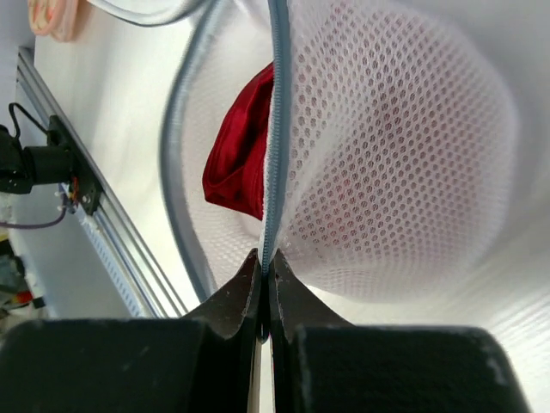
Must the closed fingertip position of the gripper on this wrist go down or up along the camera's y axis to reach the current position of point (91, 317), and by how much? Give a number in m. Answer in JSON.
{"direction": "down", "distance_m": 0.187}

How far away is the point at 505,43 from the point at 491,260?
4.65 inches

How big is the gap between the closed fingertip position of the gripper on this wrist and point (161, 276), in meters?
0.34

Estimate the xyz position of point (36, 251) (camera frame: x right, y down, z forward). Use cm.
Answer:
(-58.5, 10.4, 81.7)

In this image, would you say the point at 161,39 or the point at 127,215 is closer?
the point at 161,39

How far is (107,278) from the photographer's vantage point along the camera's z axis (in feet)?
1.84

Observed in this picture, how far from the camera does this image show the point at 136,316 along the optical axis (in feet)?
1.68

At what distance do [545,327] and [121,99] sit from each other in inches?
19.07

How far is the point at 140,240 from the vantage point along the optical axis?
18.53 inches

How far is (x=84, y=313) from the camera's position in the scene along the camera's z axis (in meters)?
0.66

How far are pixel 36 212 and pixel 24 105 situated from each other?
23.8 cm

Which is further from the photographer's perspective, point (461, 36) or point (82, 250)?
point (82, 250)

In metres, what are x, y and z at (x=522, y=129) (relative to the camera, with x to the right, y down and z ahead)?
(0.130, -0.042, 0.175)

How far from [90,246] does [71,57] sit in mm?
310

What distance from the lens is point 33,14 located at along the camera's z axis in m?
0.49

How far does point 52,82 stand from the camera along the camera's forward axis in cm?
58.9

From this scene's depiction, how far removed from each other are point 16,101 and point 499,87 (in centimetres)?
90.5

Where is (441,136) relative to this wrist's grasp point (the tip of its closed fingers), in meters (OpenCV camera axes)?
(0.091, -0.058, 0.027)

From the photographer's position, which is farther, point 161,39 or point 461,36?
point 161,39

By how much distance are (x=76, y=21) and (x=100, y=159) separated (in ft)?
0.66

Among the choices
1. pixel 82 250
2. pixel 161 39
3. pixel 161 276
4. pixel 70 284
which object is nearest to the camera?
pixel 161 39

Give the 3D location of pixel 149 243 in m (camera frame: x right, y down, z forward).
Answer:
(-0.170, 0.047, 0.456)

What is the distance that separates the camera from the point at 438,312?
0.719 ft

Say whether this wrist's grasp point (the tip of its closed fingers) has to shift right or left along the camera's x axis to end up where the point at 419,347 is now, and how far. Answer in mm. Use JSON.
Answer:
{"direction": "right", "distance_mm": 18}

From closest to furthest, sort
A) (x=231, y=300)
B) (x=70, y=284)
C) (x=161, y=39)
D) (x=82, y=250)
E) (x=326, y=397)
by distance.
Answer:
1. (x=326, y=397)
2. (x=231, y=300)
3. (x=161, y=39)
4. (x=82, y=250)
5. (x=70, y=284)

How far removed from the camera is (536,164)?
0.17m

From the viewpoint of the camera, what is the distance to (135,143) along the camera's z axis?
0.44 metres
